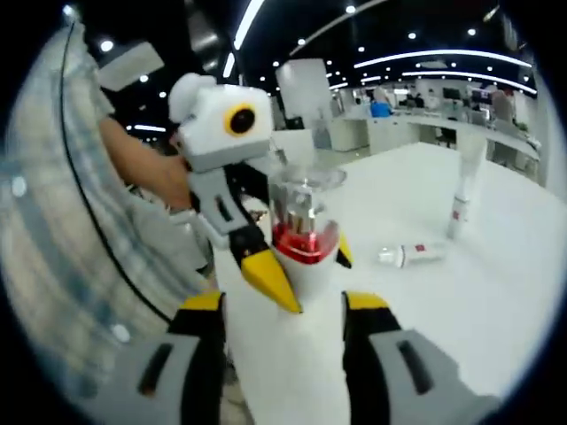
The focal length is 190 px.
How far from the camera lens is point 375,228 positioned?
329mm

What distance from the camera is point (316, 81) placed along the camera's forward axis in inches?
151.02

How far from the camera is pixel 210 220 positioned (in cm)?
12.0

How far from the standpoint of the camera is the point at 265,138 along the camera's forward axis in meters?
0.15

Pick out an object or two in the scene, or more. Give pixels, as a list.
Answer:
- standing tube (462, 199)

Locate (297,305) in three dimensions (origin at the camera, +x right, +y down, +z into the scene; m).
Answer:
(0.008, 0.058, 0.105)

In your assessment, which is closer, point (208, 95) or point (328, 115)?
point (208, 95)

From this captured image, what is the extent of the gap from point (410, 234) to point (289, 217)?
30.0 centimetres

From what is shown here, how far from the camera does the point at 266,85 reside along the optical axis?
14.963ft

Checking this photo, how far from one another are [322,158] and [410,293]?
349.6 cm

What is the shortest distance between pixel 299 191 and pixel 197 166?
89mm

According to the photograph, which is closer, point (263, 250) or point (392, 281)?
point (263, 250)

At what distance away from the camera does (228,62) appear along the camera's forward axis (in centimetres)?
287.0

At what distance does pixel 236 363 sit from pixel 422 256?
0.29 metres

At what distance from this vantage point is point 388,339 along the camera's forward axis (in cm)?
5.0

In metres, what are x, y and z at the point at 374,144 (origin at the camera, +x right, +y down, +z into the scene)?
(1.485, -1.093, 2.648)

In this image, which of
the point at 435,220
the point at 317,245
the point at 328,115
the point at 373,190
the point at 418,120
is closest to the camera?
the point at 317,245

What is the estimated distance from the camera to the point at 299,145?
2.03 metres
